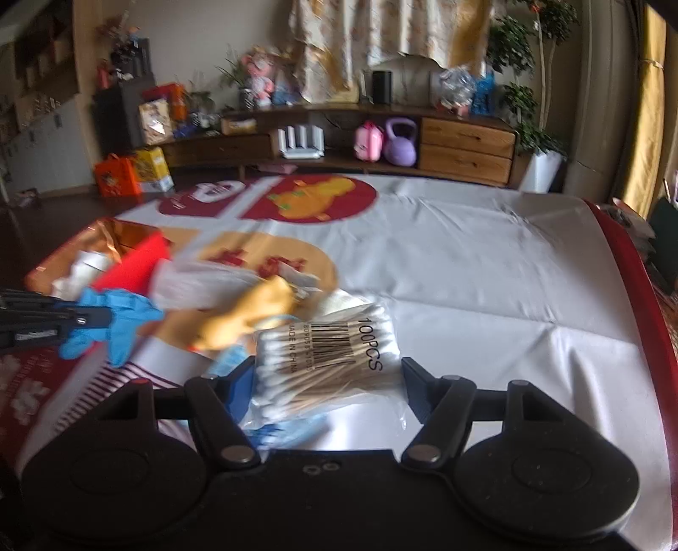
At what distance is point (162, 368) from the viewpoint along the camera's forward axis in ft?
0.873

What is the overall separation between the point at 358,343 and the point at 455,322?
0.648ft

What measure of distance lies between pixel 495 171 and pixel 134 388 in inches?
69.28

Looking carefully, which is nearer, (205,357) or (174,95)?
(205,357)

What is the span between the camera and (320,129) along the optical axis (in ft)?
5.597

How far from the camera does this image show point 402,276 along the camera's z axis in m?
0.365

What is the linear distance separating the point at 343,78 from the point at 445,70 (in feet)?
1.927

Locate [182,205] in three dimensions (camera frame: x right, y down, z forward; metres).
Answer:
(-0.297, -0.165, 0.560)

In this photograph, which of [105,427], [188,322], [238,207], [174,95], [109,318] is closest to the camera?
[105,427]

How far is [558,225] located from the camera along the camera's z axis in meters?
0.417

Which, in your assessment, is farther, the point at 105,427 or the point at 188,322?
the point at 188,322

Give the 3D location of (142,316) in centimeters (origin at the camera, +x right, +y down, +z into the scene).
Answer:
(-17.7, 2.6, 25.5)

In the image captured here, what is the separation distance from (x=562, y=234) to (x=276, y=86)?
1928 millimetres

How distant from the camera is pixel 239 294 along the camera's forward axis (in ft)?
1.042

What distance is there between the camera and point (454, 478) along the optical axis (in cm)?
4.7

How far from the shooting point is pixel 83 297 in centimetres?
20.5

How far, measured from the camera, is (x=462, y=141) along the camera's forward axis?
1388mm

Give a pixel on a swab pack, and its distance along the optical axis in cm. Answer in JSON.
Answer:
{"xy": [329, 360], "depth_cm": 12.9}
